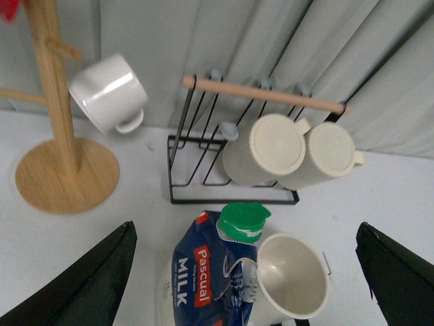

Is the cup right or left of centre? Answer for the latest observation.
left
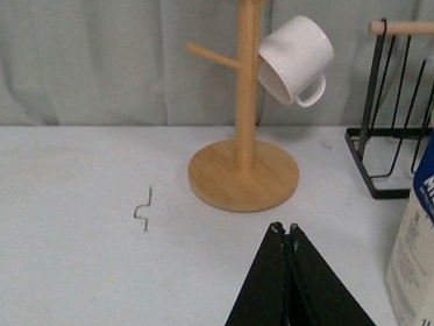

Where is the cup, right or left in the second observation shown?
right
